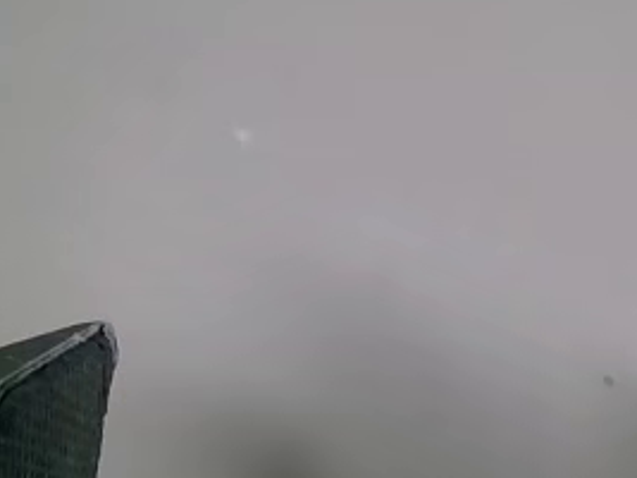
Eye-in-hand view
Give the depth of pixel (542,452) relative to the camera. In centimeters, please.
Estimated at 15.0 cm.
What's the range from the camera to pixel (29,3)? In centimeters, please.
Somewhere near 25.3 cm.
Looking at this photo, what's the depth of pixel (540,469)? In centimeters, please.
Looks like 14.8 cm.
how far away is pixel (249,462) from the camera in this shot
In centimeters, please.
Around 14.8 cm.
Estimate, in the real 3D scene, the distance from pixel (29,3) to pixel (292,433). In centimeters, please.
Straight line: 15.5 cm.
Estimate depth: pixel (292,433). In centimeters, please.
I'd estimate 15.3 cm.
Tell me the distance from the camera to pixel (251,467). In centimeters, please.
The depth is 14.7 cm.
